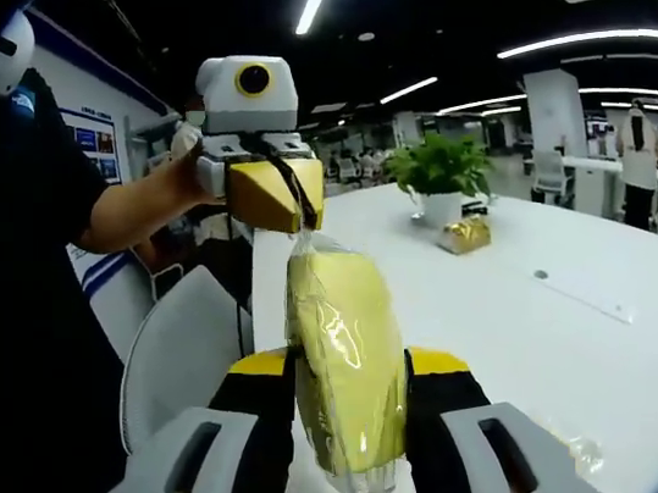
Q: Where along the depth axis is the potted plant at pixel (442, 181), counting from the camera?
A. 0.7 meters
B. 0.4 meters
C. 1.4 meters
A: A
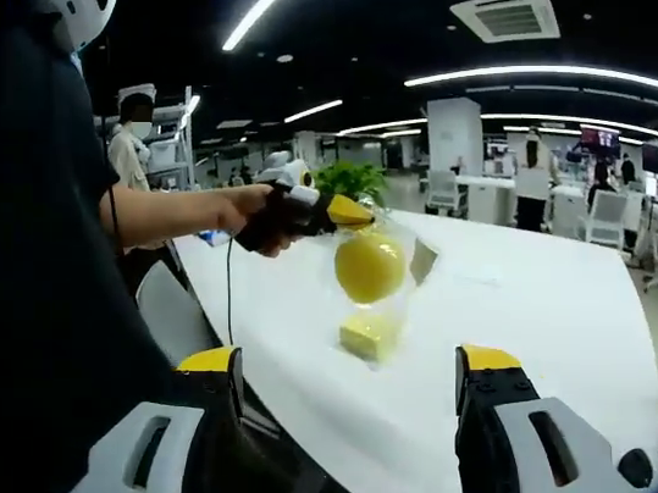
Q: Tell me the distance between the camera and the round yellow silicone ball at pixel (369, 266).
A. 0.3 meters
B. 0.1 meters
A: A
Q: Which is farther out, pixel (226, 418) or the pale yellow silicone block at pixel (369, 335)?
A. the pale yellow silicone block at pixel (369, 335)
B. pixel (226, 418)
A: A
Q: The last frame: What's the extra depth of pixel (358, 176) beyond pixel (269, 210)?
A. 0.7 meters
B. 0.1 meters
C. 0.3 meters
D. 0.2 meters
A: A
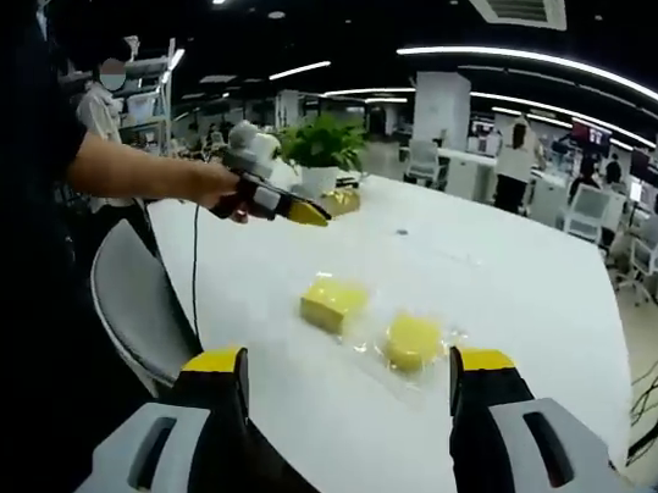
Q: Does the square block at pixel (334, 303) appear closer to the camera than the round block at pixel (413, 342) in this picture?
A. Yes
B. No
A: B
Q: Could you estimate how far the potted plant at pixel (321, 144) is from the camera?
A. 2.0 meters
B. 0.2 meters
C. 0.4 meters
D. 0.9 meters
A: D
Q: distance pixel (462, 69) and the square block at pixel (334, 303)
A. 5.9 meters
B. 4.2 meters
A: A
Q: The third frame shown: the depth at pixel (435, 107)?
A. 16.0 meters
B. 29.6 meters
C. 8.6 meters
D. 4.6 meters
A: D
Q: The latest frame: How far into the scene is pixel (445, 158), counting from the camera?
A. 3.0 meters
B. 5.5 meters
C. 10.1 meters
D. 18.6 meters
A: A
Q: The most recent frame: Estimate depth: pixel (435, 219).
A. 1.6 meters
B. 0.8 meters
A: B
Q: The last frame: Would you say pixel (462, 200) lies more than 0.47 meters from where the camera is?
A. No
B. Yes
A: B
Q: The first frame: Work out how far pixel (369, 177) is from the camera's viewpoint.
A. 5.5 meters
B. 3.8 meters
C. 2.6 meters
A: A
